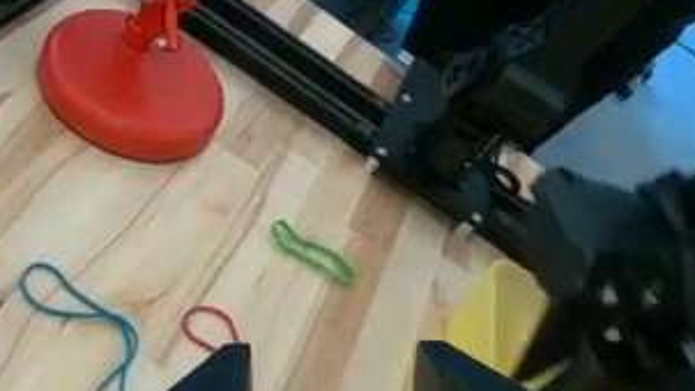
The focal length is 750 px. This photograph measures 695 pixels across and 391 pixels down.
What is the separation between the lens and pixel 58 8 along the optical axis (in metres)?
0.617

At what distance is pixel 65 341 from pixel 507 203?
475mm

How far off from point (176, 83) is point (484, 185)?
1.034ft

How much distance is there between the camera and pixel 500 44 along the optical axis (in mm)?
652

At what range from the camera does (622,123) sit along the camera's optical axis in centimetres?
341.6

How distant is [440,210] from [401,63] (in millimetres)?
218

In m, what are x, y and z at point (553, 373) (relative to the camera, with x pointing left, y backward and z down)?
(-0.110, -0.409, 0.097)

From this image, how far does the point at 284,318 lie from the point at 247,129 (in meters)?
0.191

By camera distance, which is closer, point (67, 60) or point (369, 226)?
point (67, 60)

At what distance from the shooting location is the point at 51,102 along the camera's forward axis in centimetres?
53.8

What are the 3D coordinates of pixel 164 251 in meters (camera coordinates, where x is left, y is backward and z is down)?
(0.128, -0.511, 0.039)

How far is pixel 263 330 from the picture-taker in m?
0.512

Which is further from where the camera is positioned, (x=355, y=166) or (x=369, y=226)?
(x=355, y=166)

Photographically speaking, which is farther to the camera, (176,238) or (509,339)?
(509,339)

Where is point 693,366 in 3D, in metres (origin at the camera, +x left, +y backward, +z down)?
(-0.149, -0.333, 0.075)

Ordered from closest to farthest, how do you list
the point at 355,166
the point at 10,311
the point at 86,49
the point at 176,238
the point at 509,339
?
the point at 10,311, the point at 176,238, the point at 86,49, the point at 509,339, the point at 355,166

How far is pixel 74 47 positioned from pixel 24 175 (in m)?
0.125

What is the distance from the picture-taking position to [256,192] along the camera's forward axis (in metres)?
0.603

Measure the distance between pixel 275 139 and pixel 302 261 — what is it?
134 millimetres

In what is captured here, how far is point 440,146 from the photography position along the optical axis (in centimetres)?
69.2

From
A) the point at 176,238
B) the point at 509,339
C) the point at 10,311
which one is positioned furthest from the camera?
the point at 509,339

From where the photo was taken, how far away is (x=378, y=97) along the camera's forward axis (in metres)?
0.759

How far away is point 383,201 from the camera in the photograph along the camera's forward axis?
26.97 inches
